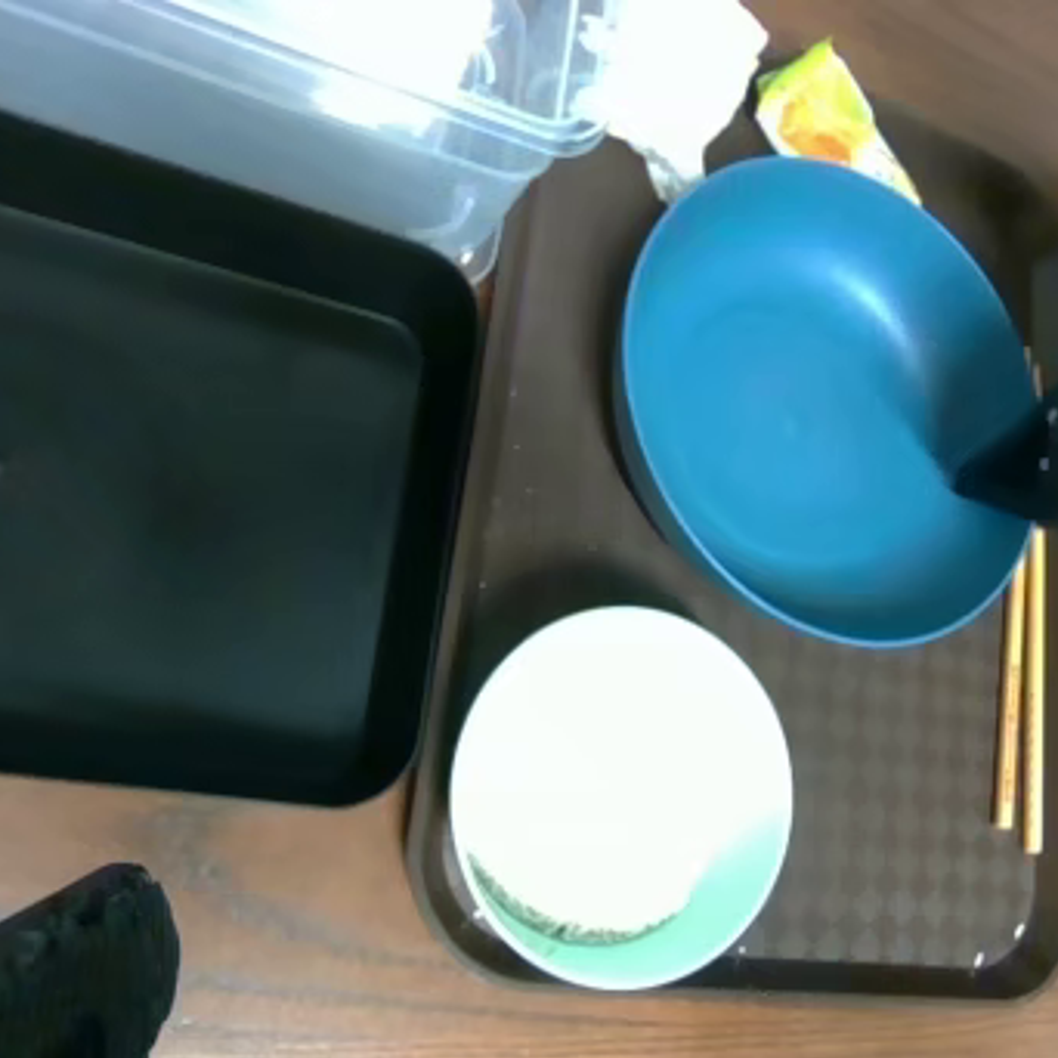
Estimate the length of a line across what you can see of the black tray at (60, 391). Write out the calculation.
True span ≈ 18.9 cm
Edges: (0, 769), (63, 138)
Span in the image = √((63 − 0)² + (769 − 138)²) = 634 px
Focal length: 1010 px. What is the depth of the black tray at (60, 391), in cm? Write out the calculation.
Depth = focal length × true span ÷ span in the image = 1010 × 18.9 ÷ 634 = 30.1 cm
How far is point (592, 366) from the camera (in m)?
0.398
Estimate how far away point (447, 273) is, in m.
0.341
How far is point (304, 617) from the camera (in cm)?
33.4
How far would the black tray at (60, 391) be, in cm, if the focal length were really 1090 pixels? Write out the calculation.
Depth = focal length × true span ÷ span in the image = 1090 × 18.9 ÷ 634 = 32.5 cm
